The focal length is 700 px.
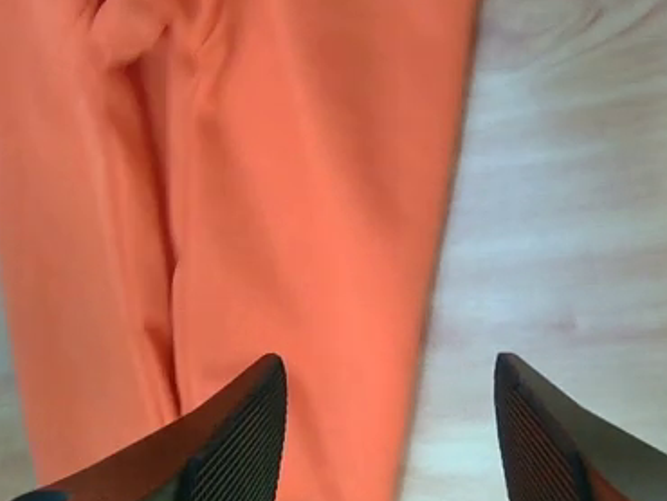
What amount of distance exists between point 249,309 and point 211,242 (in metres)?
0.03

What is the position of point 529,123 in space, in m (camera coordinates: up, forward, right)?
(0.041, 0.220, 0.063)

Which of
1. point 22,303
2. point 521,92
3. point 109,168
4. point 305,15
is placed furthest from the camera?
point 22,303

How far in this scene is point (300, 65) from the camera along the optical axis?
244mm

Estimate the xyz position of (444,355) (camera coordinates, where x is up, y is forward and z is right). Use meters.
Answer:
(-0.041, 0.269, 0.043)

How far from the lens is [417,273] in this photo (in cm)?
25.5

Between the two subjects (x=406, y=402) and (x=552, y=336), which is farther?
(x=406, y=402)

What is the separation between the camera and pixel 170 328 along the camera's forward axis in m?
0.31

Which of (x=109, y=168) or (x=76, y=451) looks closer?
(x=109, y=168)

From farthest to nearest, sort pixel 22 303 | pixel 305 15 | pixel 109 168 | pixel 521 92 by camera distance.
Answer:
pixel 22 303, pixel 109 168, pixel 305 15, pixel 521 92

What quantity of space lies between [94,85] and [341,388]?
14.8 centimetres

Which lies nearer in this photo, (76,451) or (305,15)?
(305,15)

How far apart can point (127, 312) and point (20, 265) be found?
0.259 ft

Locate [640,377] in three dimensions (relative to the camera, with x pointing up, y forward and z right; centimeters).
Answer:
(-4.5, 23.5, 10.8)

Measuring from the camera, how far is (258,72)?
256 mm

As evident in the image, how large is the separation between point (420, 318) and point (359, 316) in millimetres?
24

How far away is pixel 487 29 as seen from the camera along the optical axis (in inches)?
8.46

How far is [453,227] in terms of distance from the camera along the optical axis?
0.807 feet

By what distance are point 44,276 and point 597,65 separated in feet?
0.89

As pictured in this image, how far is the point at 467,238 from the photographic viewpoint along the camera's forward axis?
0.804 ft

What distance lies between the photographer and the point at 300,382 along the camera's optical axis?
0.973ft

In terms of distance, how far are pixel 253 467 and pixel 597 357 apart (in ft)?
0.55

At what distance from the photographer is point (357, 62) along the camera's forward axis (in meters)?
0.24
